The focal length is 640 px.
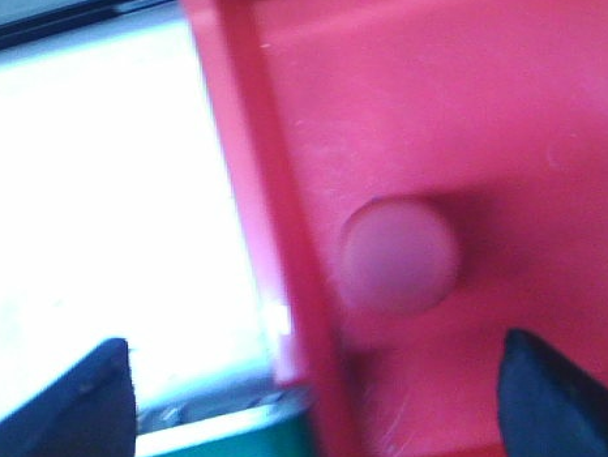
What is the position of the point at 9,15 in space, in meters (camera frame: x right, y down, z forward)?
(-0.118, -0.085, 0.259)

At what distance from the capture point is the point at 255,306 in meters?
0.28

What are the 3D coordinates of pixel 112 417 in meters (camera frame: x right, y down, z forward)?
(-0.030, 0.030, 0.103)

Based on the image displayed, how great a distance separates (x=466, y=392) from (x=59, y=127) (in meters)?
0.21

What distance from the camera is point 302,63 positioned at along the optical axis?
0.28 metres

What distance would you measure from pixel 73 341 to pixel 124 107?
105 millimetres

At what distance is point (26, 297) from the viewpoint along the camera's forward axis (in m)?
0.29

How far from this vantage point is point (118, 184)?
0.936ft

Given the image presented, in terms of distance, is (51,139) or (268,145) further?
(51,139)

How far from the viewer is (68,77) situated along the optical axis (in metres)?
0.29

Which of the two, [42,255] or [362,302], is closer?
[362,302]

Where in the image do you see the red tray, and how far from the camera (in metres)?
(579, 80), 0.261 metres

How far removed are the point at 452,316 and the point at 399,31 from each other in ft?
0.40

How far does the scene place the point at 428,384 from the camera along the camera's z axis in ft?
0.87

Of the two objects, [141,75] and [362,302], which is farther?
[141,75]

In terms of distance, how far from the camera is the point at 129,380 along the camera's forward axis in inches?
4.40

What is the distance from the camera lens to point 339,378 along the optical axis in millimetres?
263

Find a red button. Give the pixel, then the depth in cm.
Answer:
(397,255), 19.4 cm

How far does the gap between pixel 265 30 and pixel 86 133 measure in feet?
0.30
